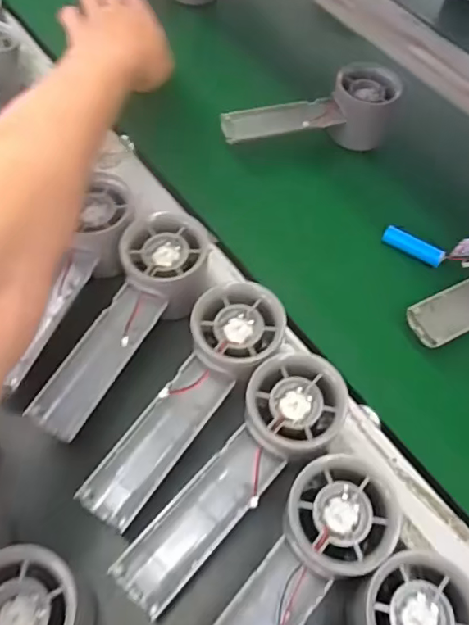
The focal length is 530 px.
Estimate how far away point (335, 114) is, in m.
0.455
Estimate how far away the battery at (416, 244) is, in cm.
43.7
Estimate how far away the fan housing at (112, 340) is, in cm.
34.7
